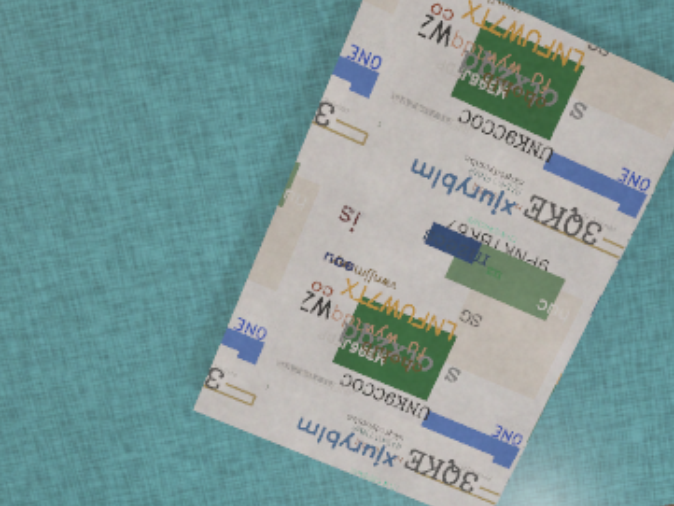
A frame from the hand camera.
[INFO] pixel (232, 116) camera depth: 0.30 m
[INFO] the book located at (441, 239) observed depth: 0.29 m
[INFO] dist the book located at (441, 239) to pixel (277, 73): 0.12 m
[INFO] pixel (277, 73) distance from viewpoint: 0.30 m
